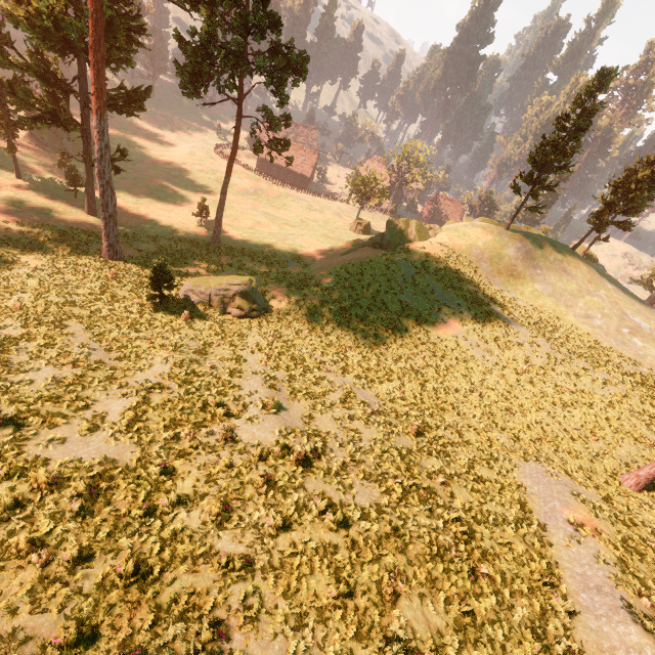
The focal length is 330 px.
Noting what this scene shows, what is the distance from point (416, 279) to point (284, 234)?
23.3 meters

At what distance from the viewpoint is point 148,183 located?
47531 millimetres

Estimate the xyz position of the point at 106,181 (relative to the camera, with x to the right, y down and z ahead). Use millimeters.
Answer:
(-16310, -10785, 24219)

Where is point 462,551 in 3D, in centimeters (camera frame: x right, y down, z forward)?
(406, 674, 988)

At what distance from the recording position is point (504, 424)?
1875 centimetres

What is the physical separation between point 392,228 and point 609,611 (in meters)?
31.8

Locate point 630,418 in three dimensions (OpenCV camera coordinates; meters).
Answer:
(18.33, 5.47, 19.78)

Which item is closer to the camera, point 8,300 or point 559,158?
point 8,300

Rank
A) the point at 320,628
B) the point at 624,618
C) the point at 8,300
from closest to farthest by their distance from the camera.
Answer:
the point at 320,628, the point at 624,618, the point at 8,300

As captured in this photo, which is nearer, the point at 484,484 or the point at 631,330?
the point at 484,484

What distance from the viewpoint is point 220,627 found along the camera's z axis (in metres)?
6.62

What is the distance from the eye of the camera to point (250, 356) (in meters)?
19.5

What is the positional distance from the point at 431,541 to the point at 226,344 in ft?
49.5

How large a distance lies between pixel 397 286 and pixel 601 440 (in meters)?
17.9

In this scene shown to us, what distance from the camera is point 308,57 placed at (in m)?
28.0

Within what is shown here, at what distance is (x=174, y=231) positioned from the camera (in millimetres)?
37219

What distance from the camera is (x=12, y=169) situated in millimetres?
37750

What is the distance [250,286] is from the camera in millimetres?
24625

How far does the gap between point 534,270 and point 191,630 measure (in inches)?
1645

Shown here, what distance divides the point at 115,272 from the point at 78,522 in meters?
22.4

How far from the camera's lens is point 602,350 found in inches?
1148

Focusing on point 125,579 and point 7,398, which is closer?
point 125,579

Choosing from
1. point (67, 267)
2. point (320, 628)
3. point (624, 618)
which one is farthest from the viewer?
point (67, 267)
